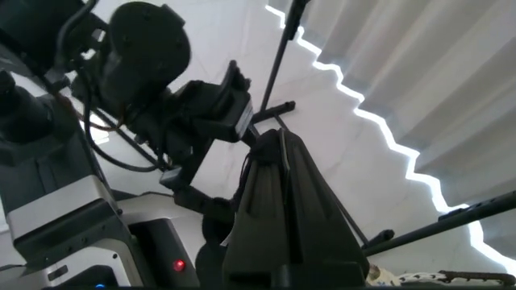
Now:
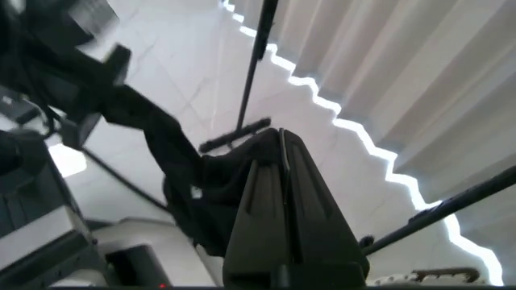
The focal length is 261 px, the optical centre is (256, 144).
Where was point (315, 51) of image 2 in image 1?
[346, 36]
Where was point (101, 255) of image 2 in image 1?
[125, 226]
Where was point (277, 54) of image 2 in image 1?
[303, 37]
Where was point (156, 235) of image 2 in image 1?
[176, 210]
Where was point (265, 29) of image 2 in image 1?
[300, 7]
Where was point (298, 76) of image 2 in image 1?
[323, 63]
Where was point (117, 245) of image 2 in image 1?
[139, 216]
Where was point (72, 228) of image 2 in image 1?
[99, 197]
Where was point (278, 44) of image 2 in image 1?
[305, 27]
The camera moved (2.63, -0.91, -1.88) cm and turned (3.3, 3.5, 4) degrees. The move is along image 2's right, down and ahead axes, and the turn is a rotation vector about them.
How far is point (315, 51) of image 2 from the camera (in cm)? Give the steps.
Same point in image 1: (346, 36)
Lens distortion: small
Without the rotation = (346, 36) rotated by (-3.3, -3.5, -4) degrees = (320, 50)
Shift in x = 320 - 315 = 5 px, too small to triangulate
Depth ≈ 155.7 cm
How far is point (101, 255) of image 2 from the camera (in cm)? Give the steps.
Same point in image 1: (125, 226)
Lens distortion: small
Without the rotation = (125, 226) rotated by (-3.3, -3.5, -4) degrees = (108, 256)
Shift in x = 108 - 101 = 7 px, too small to triangulate
Depth ≈ 46.1 cm
